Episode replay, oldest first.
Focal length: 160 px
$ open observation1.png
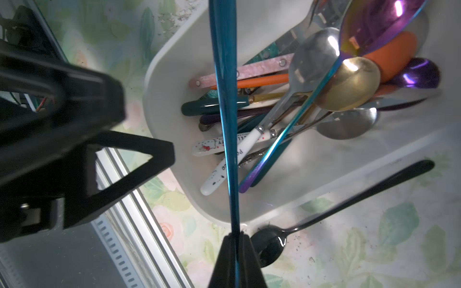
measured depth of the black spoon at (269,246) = 20 centimetres.
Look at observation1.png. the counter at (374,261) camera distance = 18 centimetres.
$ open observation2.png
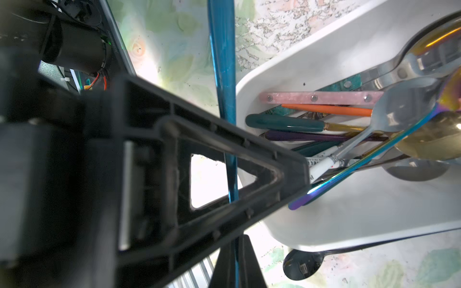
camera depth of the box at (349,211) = 18 centimetres.
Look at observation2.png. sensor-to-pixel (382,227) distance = 15 centimetres.
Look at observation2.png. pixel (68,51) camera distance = 20 centimetres.
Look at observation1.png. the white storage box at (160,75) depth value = 15 centimetres.
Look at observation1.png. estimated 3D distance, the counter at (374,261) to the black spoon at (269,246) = 11 centimetres.
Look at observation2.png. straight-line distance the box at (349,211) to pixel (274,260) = 12 centimetres.
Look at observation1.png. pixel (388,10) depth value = 10 centimetres.
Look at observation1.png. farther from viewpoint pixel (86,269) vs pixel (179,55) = Pixel (86,269).
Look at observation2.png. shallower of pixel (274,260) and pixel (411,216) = Pixel (411,216).
